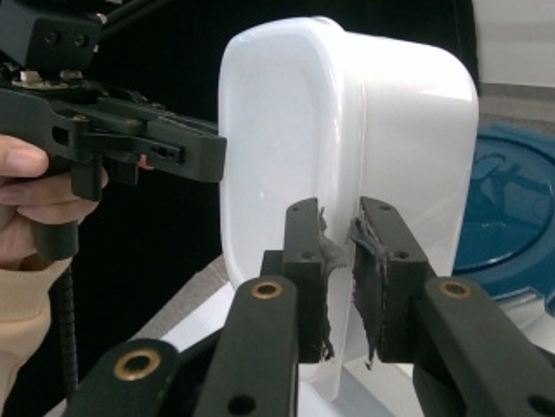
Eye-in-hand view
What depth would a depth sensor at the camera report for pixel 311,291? 7.7 cm
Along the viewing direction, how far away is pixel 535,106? 158.6 cm
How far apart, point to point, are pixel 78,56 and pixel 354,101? 20.1 cm
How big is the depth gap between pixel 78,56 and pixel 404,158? 10.2 cm
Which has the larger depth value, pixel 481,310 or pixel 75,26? pixel 75,26
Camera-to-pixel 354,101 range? 10.8 cm
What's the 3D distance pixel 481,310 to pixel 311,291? 3.2 cm
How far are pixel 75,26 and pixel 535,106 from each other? 189.0 cm
